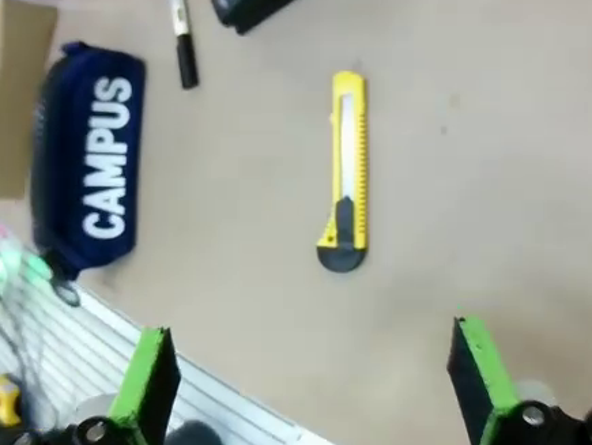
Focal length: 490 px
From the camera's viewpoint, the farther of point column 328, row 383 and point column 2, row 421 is point column 2, row 421.
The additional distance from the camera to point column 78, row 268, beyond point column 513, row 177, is 4.9 inches.
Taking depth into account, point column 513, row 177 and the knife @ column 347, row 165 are 4.7 inches apart.
